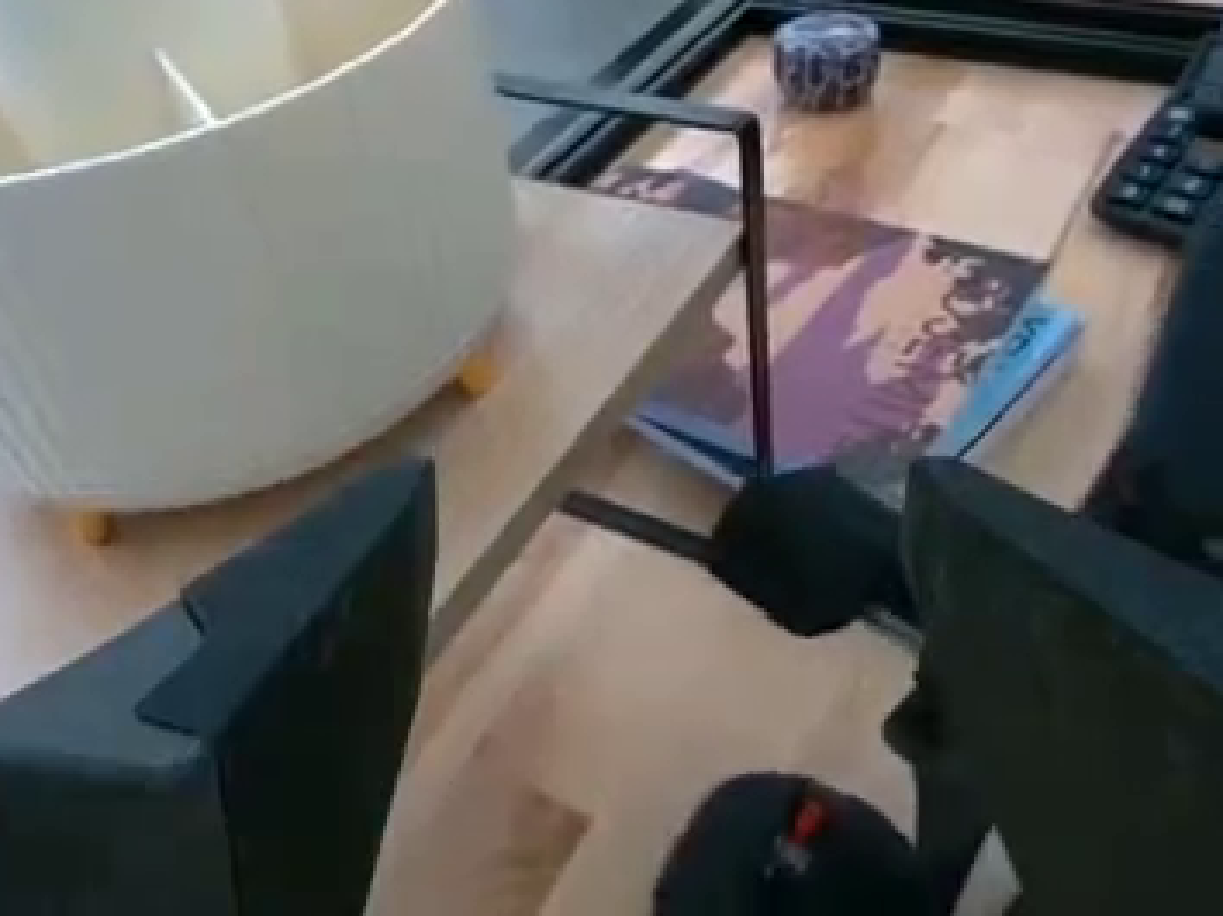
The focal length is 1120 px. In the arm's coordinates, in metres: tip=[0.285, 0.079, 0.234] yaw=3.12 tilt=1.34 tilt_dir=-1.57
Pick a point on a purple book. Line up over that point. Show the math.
Purple book: at (906, 350)
Where the gripper would land: below the image
Gap right in the image ≈ 0.103 m
Gap up in the image ≈ 0.273 m
Image right, in the arm's axes = (cos(yaw), sin(yaw)) = (cos(3.12), sin(3.12)) = (-1.000, 0.022)
Image up, in the arm's axes = (-sin(yaw), cos(yaw)) = (-0.022, -1.000)
Move = gap right × image right + gap up × image up = 0.103 × (-1.000, 0.022) + 0.273 × (-0.022, -1.000) = (-0.109, -0.271) m
New position = tip + move = (0.285, 0.079) + (-0.109, -0.271) = (0.176, -0.192) m
Distance to move = √((-0.109)² + (-0.271)²) = 0.292 m
Lined up before moving (within 0.02 m)? 0.292 ≥ 0.02, so no
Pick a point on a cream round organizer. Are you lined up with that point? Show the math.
Cream round organizer: at (146, 160)
Where the gripper would land: below the image
Gap right in the image ≈ -0.079 m
Gap up in the image ≈ 0.083 m
Image right, in the arm's axes = (cos(yaw), sin(yaw)) = (cos(3.12), sin(3.12)) = (-1.000, 0.022)
Image up, in the arm's axes = (-sin(yaw), cos(yaw)) = (-0.022, -1.000)
Move = gap right × image right + gap up × image up = -0.079 × (-1.000, 0.022) + 0.083 × (-0.022, -1.000) = (0.077, -0.085) m
New position = tip + move = (0.285, 0.079) + (0.077, -0.085) = (0.362, -0.006) m
Distance to move = √(0.077² + (-0.085)²) = 0.115 m
Lined up (within 0.02 m)? 0.115 ≥ 0.02, so no
